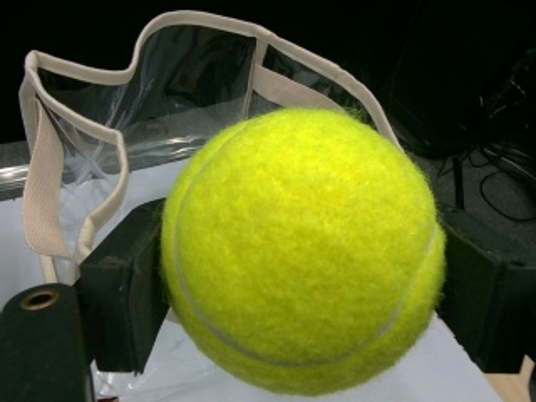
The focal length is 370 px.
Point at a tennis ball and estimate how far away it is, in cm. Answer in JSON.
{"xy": [302, 235], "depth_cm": 6.5}
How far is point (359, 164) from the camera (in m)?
0.070
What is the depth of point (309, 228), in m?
0.065
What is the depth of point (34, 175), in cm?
24.1
